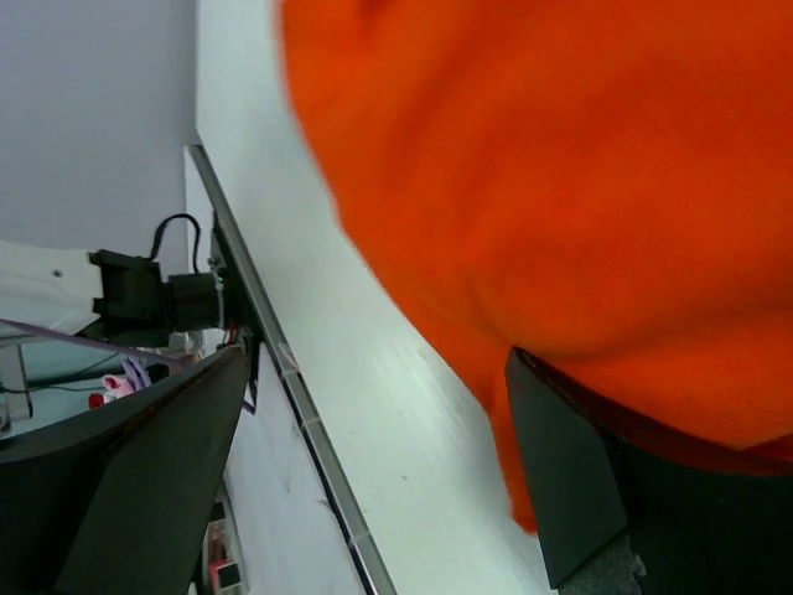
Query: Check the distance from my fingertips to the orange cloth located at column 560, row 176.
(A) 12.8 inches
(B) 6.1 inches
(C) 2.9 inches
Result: (C) 2.9 inches
